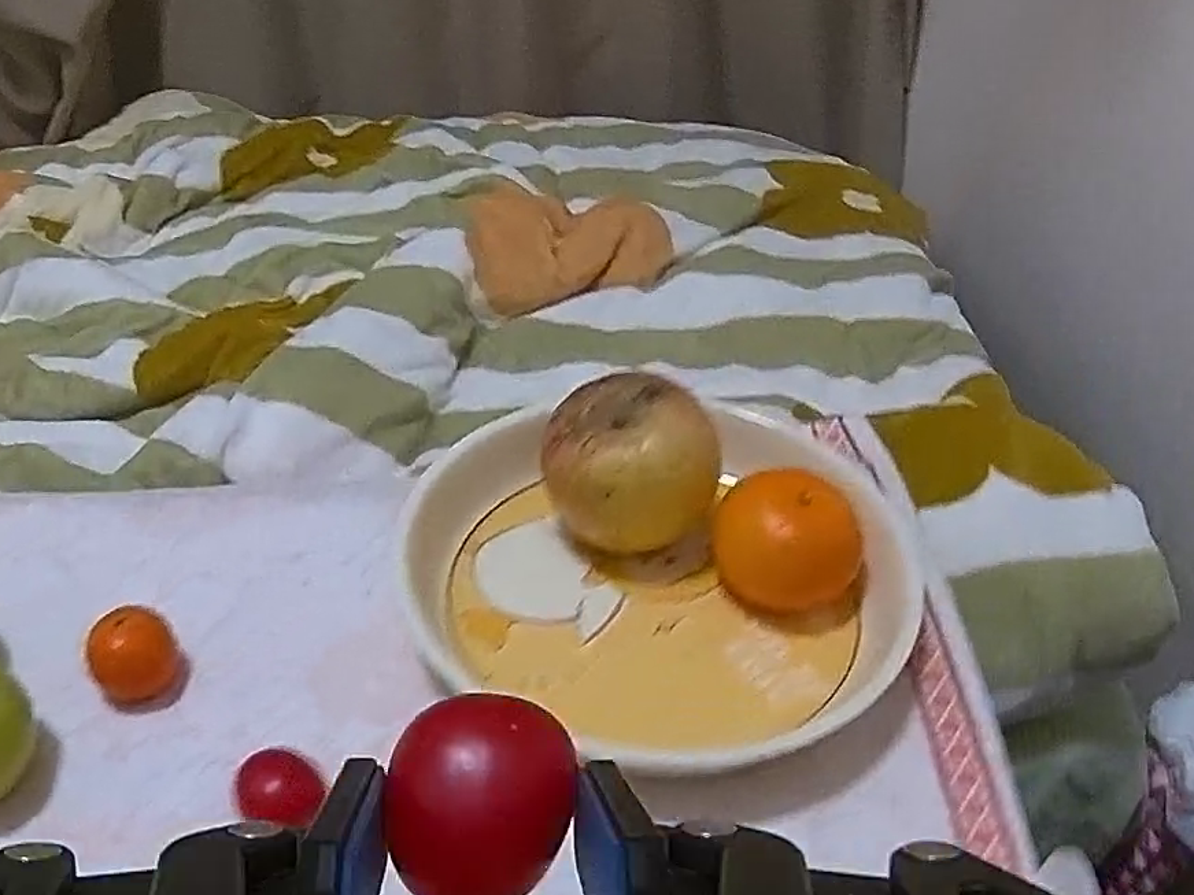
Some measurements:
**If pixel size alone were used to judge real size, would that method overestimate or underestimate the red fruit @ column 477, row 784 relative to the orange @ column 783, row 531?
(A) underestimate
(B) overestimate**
B

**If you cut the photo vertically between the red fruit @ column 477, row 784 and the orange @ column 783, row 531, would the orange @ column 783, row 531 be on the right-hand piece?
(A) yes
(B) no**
A

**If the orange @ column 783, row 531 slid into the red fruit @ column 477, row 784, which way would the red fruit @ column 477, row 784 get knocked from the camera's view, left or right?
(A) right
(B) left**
B

